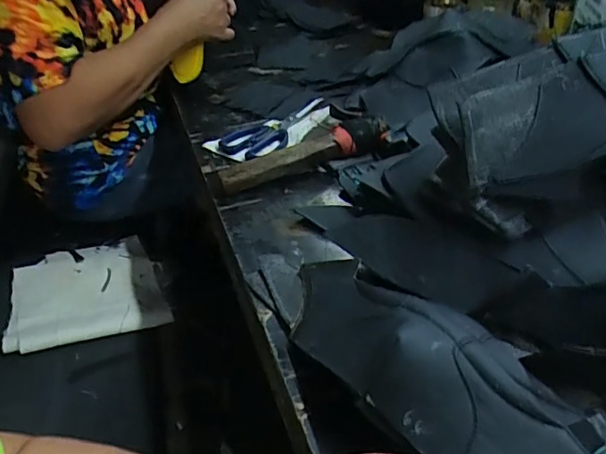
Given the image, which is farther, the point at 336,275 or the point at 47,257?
the point at 47,257

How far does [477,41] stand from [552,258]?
0.304 meters

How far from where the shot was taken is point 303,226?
1.815 feet

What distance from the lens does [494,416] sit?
317 millimetres

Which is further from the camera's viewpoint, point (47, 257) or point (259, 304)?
point (47, 257)

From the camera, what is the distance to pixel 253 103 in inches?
30.41

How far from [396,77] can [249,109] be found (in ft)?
0.739

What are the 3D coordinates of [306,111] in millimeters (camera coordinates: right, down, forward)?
(5, -161, 710)

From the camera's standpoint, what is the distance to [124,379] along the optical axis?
697 mm

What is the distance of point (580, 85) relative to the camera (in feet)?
1.268

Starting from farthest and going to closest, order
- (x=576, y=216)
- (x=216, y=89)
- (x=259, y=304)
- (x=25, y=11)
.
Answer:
(x=216, y=89)
(x=25, y=11)
(x=259, y=304)
(x=576, y=216)

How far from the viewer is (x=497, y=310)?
408mm

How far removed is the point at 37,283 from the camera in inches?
31.70

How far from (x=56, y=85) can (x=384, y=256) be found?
0.502 m

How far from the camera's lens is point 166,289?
81.8 centimetres

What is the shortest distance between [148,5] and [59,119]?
21.89 inches

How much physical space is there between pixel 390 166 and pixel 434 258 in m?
0.094

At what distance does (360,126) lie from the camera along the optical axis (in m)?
0.607

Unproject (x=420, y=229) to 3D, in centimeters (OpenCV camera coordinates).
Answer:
(10.4, 0.2, 45.0)

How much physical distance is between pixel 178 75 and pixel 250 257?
0.477 metres

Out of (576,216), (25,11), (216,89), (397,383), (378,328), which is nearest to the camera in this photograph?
(397,383)

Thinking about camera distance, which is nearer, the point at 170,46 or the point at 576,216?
the point at 576,216

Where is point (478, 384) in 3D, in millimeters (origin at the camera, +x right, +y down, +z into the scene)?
(112, 101, 326)
